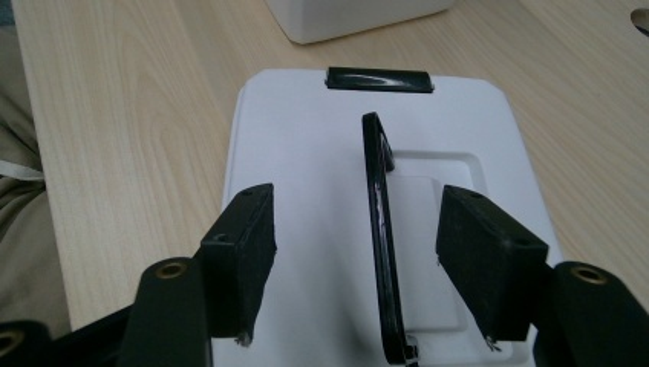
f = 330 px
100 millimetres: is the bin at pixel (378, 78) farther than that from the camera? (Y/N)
Y
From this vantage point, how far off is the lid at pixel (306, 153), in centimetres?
18.9
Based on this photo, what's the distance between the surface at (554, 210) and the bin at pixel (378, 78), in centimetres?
14.7
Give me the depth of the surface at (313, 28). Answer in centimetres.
24.4
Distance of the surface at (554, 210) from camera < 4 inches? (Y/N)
N
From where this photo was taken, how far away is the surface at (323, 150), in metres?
0.191
